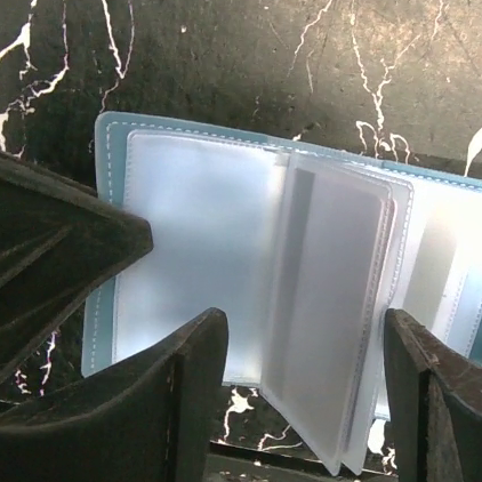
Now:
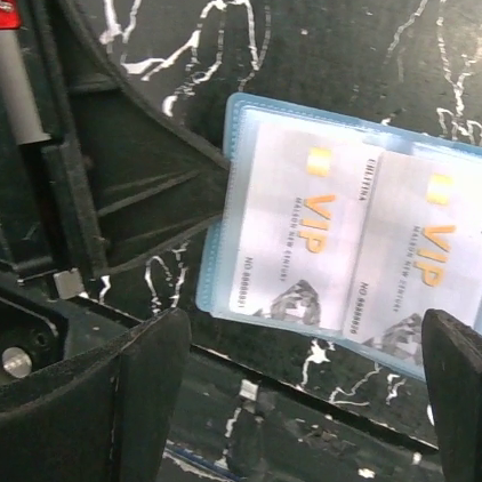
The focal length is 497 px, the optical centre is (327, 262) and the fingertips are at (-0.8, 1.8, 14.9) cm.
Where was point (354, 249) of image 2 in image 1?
[277, 290]
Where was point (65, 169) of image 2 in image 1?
out of view
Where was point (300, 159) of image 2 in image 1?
[205, 189]
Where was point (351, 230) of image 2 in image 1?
[272, 269]
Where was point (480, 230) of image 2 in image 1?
[418, 256]
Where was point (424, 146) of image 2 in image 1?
[347, 168]
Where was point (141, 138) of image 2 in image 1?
out of view
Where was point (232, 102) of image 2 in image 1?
[102, 124]
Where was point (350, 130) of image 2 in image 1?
[258, 151]
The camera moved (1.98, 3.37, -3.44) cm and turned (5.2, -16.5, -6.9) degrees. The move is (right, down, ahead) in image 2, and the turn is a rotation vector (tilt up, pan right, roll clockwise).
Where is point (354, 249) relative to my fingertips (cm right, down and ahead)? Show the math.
Match in image 1: (277, 290)
Lens distortion: small
Without the rotation = (277, 290) rotated by (-5.2, 16.5, 6.9) degrees = (415, 339)
Shift in y = 339 - 249 = 90 px
Pixels from centre = 339 - 262 = 77 px
Depth = (focal length * move down - pixels from centre * move ahead) / shift = (497 * 3.37 - 77 * (-3.44)) / 90 = (1674.89 - (-264.88)) / 90 = 1939.77 / 90 = 21.6 cm
Right of the camera = (x - centre x) * depth / focal length = (354 - 327) * 21.6 / 497 = 1.2 cm
Down from the camera = (y - centre y) * depth / focal length = (249 - 262) * 21.6 / 497 = -0.6 cm
From the fingertips = (right, down, depth) - fingertips = (1.2, -0.6, 21.6) - (-0.8, 1.8, 14.9) = (2.0, -2.4, 6.7) cm
Would closing now pinch that exact spot? no
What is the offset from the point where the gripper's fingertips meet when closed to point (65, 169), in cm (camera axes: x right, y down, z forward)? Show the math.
Match in image 1: out of view, so can't triangulate
Depth by eye ≈ 14.6 cm
Right of the camera = (x - centre x) * depth / focal length = (65 - 327) * 14.6 / 497 = -7.7 cm
Down from the camera = (y - centre y) * depth / focal length = (169 - 262) * 14.6 / 497 = -2.7 cm
From the fingertips = (right, down, depth) - fingertips = (-7.7, -2.7, 14.6) - (-0.8, 1.8, 14.9) = (-6.9, -4.5, -0.3) cm
Would closing now pinch that exact spot? no
